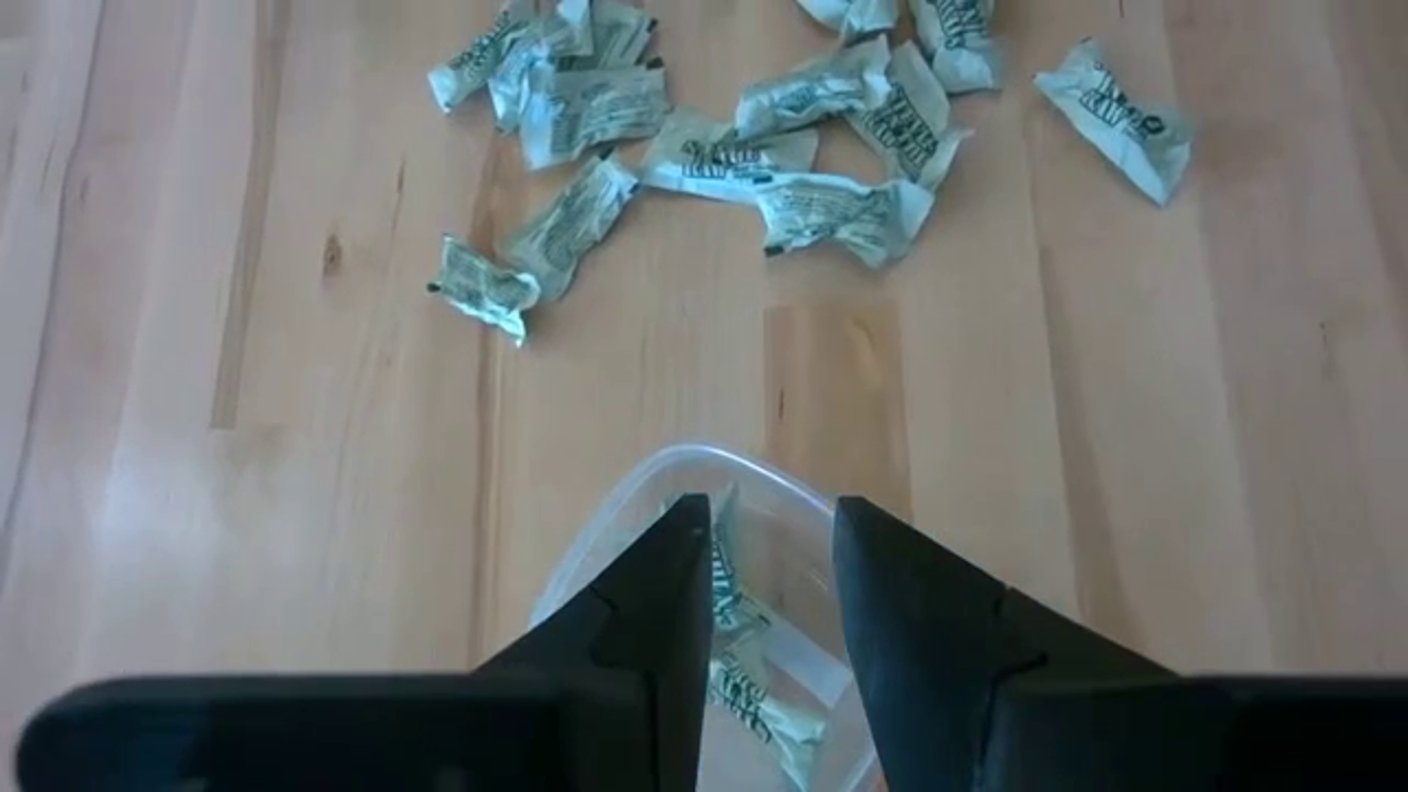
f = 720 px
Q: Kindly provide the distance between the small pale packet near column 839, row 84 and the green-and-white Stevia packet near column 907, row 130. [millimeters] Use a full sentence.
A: The small pale packet near column 839, row 84 and the green-and-white Stevia packet near column 907, row 130 sit about 27 mm from each other.
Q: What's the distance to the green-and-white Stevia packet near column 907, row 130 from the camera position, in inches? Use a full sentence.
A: The z-distance from the camera to the green-and-white Stevia packet near column 907, row 130 is 9 in.
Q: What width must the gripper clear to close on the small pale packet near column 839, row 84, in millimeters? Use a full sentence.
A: The estimated width of the small pale packet near column 839, row 84 is 19 mm.
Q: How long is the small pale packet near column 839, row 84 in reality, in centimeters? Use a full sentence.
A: Tip to tip, the small pale packet near column 839, row 84 measures about 5 cm.
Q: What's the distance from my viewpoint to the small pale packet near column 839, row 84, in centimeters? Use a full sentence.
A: Measured from the camera, the small pale packet near column 839, row 84 is 23 cm away.
